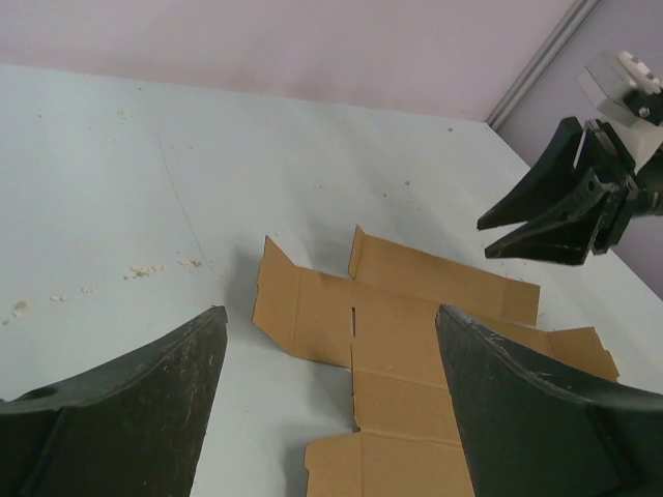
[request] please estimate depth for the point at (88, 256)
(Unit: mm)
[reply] Approx. 297 mm
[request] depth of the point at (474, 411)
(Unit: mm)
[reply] Approx. 108 mm
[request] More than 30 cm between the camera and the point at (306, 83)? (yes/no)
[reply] Yes
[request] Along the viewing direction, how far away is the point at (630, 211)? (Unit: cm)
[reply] Approx. 31.0 cm
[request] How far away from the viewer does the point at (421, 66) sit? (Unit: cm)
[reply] Approx. 65.1 cm
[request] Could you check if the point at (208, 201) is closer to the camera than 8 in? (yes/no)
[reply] No
